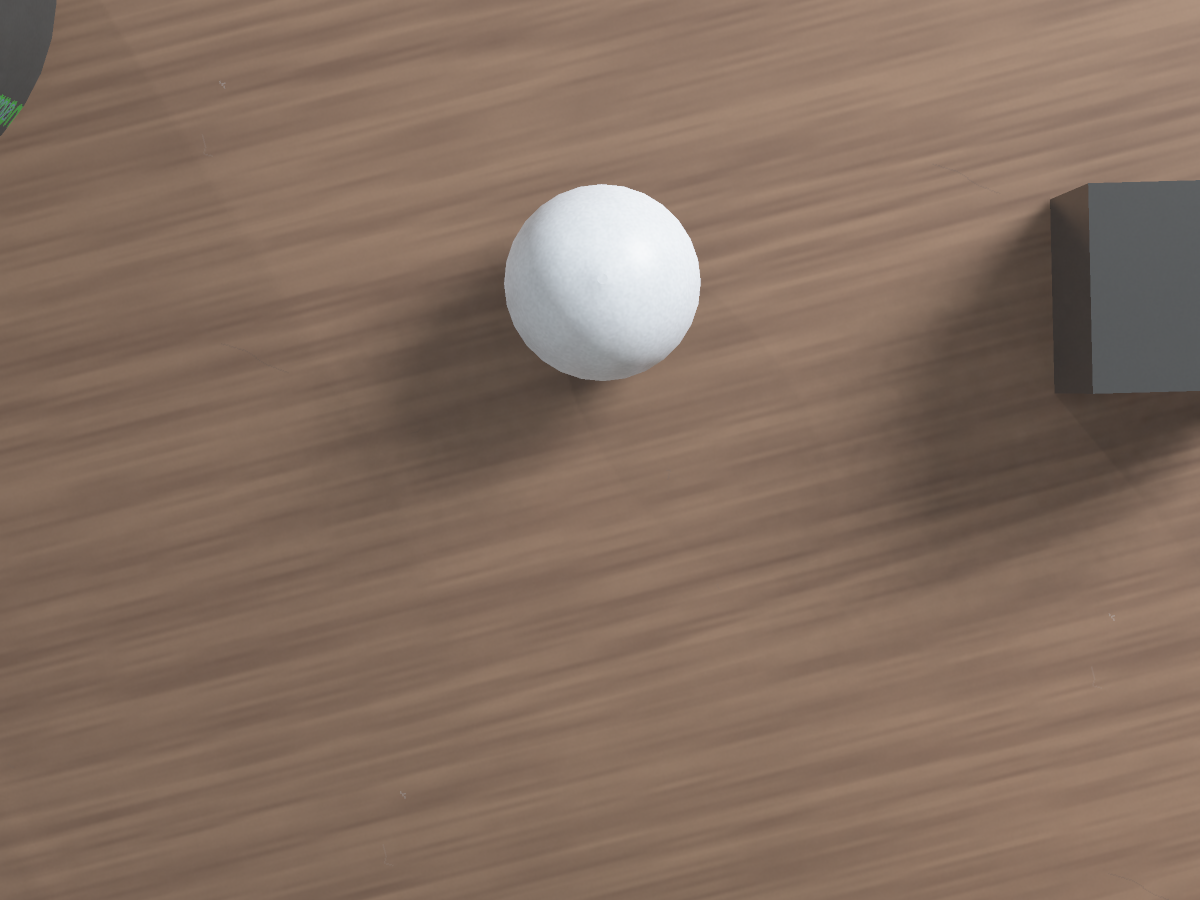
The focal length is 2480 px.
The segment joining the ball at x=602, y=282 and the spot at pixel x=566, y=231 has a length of 13 millimetres.
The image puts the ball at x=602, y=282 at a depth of 484 millimetres.
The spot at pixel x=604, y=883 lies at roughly 527 millimetres from the camera.
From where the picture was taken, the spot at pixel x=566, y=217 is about 490 millimetres away.
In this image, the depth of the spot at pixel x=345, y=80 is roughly 523 millimetres.
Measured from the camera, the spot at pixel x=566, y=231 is 487 millimetres away.
